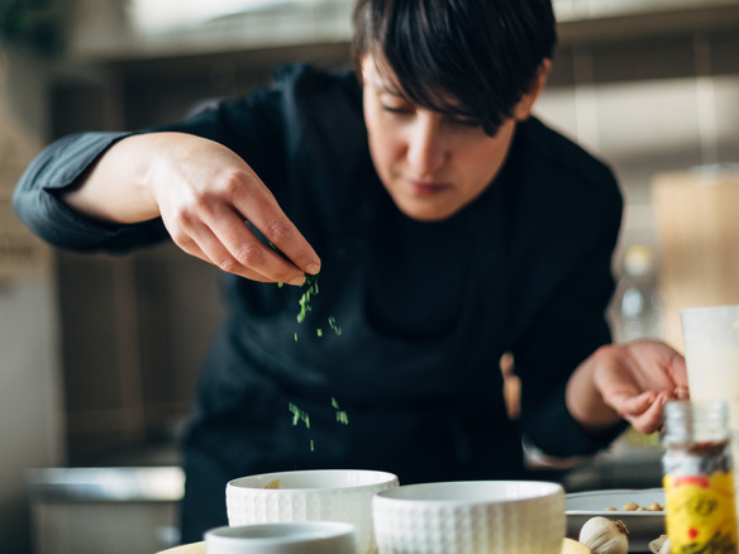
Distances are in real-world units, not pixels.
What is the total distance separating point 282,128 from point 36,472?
111cm

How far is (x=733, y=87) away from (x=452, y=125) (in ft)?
5.50

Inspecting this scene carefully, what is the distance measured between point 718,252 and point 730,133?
350mm

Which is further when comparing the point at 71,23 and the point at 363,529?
the point at 71,23

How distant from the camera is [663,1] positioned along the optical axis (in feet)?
6.52

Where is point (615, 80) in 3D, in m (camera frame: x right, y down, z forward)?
(0.63, -0.50, 2.37)

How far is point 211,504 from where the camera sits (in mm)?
1199

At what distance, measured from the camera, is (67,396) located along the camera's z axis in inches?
92.5

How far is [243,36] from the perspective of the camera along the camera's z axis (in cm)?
215

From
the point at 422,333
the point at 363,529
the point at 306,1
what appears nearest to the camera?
the point at 363,529

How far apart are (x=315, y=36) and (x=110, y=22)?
489 millimetres

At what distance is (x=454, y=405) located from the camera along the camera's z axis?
1.23 m

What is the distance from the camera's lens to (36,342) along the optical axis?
2194 millimetres

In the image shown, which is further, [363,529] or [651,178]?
[651,178]

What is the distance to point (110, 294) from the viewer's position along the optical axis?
7.97 ft

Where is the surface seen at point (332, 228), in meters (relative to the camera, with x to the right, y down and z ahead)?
(-0.05, -0.06, 1.15)

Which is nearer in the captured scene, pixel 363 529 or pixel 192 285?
pixel 363 529

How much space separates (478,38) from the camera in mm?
825

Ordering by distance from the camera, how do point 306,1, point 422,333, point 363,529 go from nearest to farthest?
point 363,529 → point 422,333 → point 306,1

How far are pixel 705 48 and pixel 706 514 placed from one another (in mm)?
2070

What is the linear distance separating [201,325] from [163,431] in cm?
30

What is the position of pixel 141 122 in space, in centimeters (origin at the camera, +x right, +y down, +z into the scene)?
(-62, -42, 251)

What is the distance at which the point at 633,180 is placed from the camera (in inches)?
93.0
